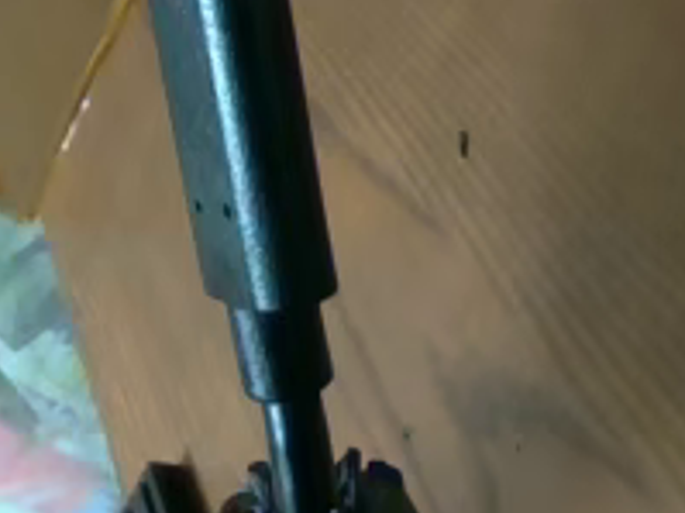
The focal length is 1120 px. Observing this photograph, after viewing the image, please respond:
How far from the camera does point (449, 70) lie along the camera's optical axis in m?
0.486

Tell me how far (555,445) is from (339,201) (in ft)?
0.602

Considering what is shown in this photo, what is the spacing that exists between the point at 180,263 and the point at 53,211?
247mm

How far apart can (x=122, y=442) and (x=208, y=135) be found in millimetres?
605

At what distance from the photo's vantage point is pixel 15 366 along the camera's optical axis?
1000 mm

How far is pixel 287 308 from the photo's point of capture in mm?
88

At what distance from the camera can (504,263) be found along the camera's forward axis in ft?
1.415

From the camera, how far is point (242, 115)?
85 millimetres

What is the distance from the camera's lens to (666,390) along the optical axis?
14.14 inches

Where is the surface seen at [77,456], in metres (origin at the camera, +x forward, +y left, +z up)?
(1.086, 0.258, -0.192)

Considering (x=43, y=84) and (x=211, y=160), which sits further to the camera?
(x=43, y=84)

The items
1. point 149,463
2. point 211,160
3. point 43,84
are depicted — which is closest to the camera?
point 211,160

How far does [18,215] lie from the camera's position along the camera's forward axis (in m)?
0.902

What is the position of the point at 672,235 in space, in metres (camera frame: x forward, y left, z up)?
(0.370, -0.107, 0.007)

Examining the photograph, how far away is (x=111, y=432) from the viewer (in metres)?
0.681

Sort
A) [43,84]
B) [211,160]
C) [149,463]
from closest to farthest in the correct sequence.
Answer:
[211,160] → [149,463] → [43,84]

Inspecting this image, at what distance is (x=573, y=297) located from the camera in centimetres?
40.0

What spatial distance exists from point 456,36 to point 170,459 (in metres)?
0.279

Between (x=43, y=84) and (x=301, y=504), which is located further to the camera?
(x=43, y=84)

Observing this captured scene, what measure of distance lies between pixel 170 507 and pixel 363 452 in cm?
14.3

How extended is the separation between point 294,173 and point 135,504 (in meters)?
0.531

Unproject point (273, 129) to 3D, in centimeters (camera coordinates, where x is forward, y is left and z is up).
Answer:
(8.6, 0.5, 1.0)
